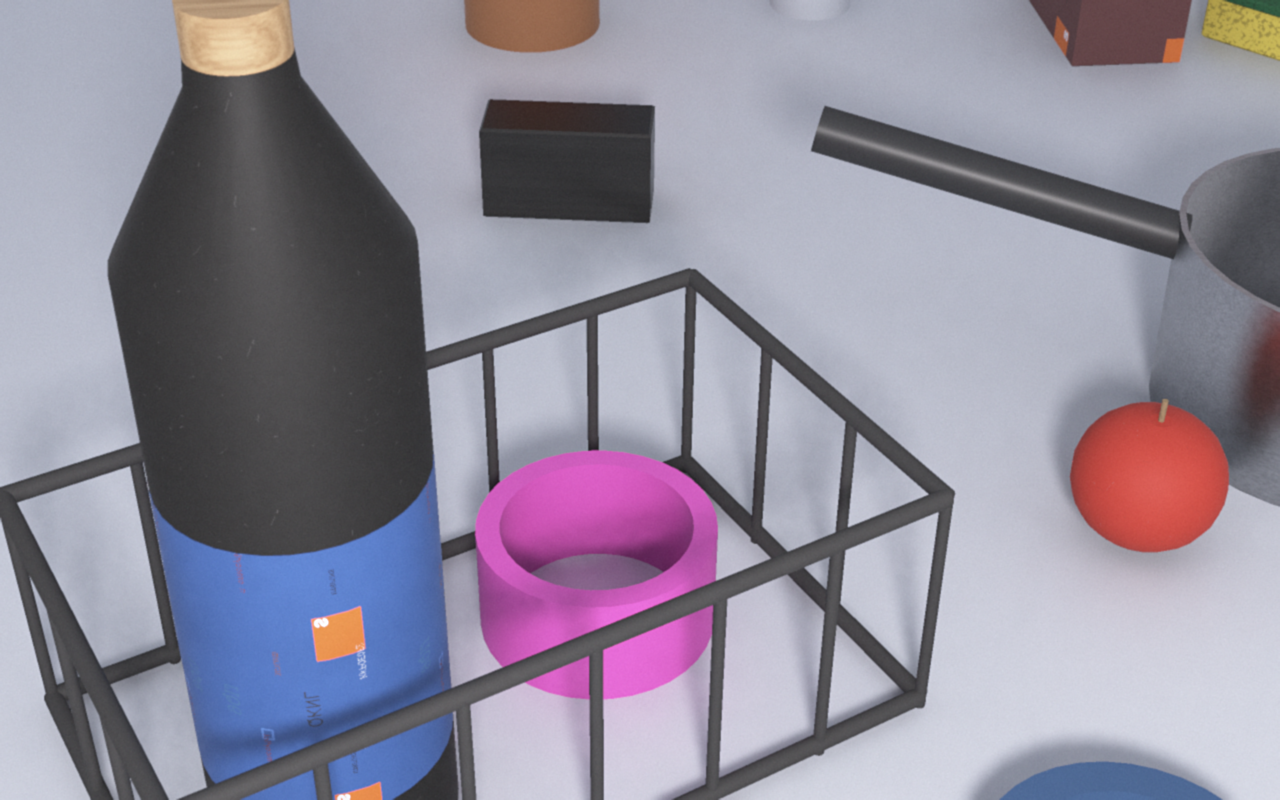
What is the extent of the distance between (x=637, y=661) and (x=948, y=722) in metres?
0.121

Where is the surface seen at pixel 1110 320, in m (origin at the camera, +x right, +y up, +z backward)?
(0.237, 0.040, -0.921)

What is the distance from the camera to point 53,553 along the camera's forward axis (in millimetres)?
772

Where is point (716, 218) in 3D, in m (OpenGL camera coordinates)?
(0.042, 0.099, -0.999)

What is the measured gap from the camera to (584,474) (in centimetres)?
74.8

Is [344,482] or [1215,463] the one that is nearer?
[344,482]

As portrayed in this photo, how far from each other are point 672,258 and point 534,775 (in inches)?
14.38

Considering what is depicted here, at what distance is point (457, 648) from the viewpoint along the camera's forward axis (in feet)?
2.386

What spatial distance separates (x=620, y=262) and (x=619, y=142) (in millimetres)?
64

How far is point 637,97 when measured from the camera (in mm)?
1115

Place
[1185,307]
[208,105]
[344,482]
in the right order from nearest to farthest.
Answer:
[208,105], [344,482], [1185,307]

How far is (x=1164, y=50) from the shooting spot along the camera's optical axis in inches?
45.38

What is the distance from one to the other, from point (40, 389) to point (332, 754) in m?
0.392

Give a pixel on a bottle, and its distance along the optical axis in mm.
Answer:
(285,419), 509 mm

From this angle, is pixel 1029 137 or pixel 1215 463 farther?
pixel 1029 137

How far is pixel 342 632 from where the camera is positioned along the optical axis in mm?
560

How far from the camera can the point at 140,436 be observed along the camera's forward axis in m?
0.540

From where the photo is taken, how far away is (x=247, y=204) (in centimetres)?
48.6
